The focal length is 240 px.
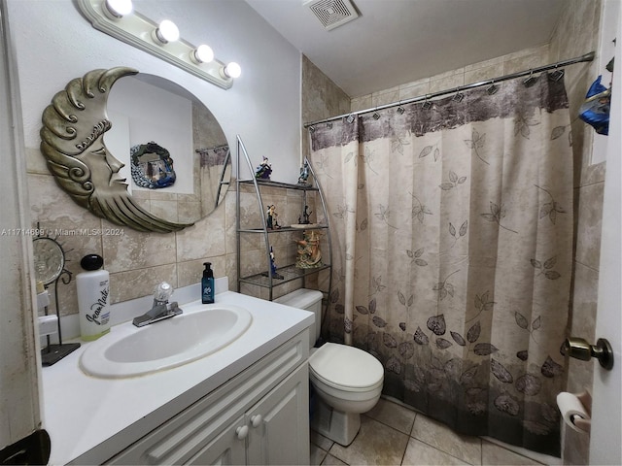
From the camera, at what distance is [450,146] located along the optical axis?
1.35 meters

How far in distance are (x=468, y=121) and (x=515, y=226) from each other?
1.95 feet

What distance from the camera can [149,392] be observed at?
573 millimetres

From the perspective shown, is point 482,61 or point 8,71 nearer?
point 8,71

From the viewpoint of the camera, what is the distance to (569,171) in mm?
1122

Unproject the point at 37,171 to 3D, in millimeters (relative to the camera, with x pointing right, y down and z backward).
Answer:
(-837, -189, -746)

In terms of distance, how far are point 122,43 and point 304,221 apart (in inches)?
47.6

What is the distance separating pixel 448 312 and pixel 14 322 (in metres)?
1.62

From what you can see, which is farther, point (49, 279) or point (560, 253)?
point (560, 253)

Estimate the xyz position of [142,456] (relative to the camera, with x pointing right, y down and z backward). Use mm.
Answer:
(-362, 480, -522)

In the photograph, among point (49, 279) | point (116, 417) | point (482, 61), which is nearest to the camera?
point (116, 417)

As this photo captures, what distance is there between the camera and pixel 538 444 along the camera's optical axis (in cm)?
125

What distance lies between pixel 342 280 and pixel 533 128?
1.33 m

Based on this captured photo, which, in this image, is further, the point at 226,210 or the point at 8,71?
the point at 226,210

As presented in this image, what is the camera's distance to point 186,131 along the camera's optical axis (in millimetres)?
1120

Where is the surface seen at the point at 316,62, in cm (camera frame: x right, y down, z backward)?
(4, -131, -187)

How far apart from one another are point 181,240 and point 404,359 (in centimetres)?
151

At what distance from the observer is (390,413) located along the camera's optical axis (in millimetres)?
1556

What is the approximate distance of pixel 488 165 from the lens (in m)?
1.27

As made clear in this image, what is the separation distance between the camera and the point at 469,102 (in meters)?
1.29

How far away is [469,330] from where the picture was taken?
53.1 inches

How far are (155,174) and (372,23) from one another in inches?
59.8

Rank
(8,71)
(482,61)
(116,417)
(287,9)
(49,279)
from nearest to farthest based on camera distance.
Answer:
(8,71)
(116,417)
(49,279)
(287,9)
(482,61)
